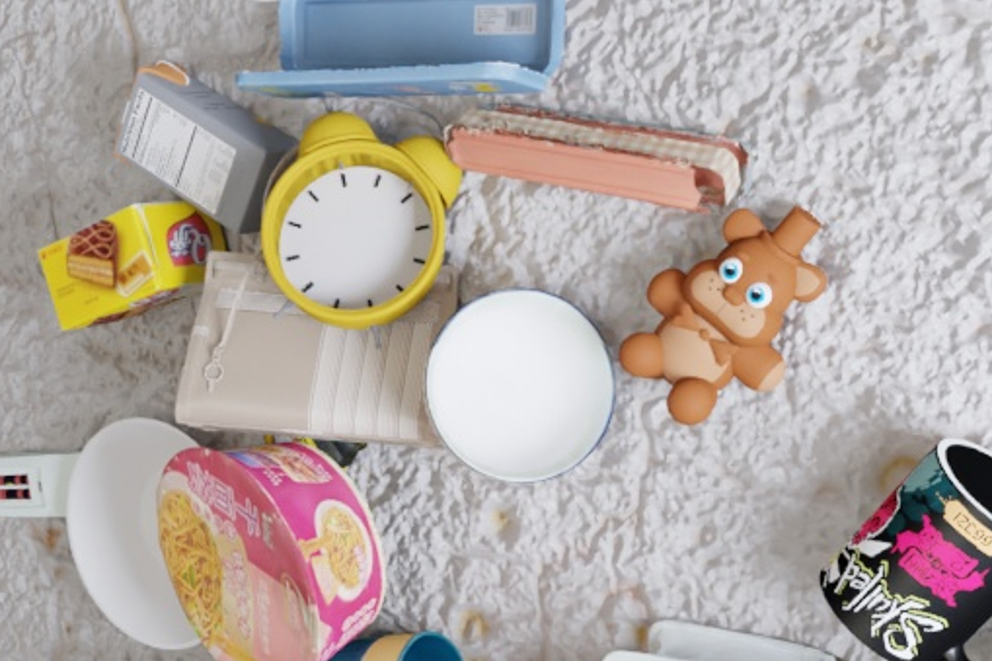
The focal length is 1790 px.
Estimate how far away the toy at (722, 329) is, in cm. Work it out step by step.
Edge pixels: (627, 372), (815, 217)
True size ≈ 13.8 cm
Apparent size = sqrt((815 - 627)^2 + (372 - 217)^2) = 244 px
Distance from the camera = focal length * true size / apparent size = 1790 * 13.8 / 244 = 101.2 cm
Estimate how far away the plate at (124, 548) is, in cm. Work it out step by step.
Edge pixels: (143, 417), (146, 646)
True size ≈ 17.1 cm
Apparent size = sqrt((146 - 143)^2 + (646 - 417)^2) = 229 px
Distance from the camera = focal length * true size / apparent size = 1790 * 17.1 / 229 = 133.7 cm
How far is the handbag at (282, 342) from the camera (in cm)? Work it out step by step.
Edge pixels: (194, 315), (452, 315)
True size ≈ 16.8 cm
Apparent size = 452 - 194 = 258 px
Distance from the camera = focal length * true size / apparent size = 1790 * 16.8 / 258 = 116.6 cm
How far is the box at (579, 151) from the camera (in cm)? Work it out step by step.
Edge pixels: (447, 135), (741, 179)
True size ≈ 17.6 cm
Apparent size = sqrt((741 - 447)^2 + (179 - 135)^2) = 297 px
Distance from the camera = focal length * true size / apparent size = 1790 * 17.6 / 297 = 106.1 cm
